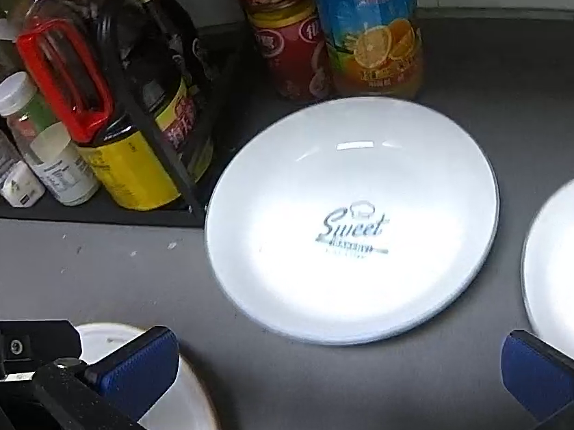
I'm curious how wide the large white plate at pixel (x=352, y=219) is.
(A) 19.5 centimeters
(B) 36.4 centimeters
A
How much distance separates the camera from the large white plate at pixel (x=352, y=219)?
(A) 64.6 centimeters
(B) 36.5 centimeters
B
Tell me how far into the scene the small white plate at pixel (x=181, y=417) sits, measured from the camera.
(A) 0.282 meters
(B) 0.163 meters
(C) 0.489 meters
A
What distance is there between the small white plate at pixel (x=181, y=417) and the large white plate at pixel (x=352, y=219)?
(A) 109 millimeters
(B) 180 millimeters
B
